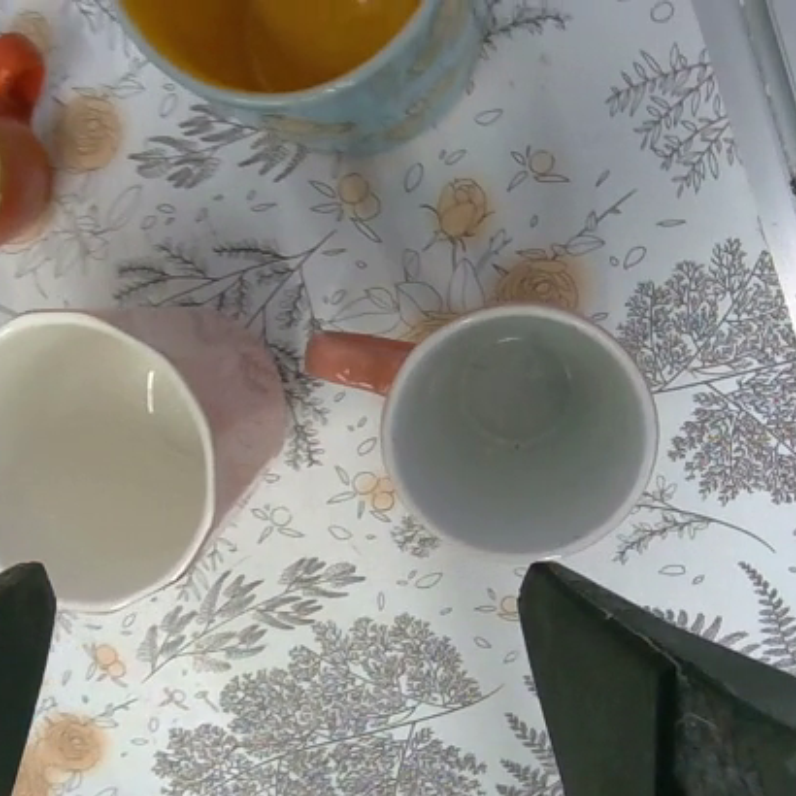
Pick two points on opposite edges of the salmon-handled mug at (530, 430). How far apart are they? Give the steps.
Physical size ≈ 6.8 cm
Endpoints: (382, 454), (654, 411)
Size in the image = √((654 − 382)² + (454 − 411)²) = 275 px
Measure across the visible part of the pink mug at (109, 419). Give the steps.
Physical size ≈ 8.0 cm
Endpoints: (107, 311), (115, 608)
Size in the image = √((115 − 107)² + (608 − 311)²) = 297 px
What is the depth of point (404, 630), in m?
0.332
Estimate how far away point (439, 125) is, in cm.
28.3
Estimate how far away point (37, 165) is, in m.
0.298
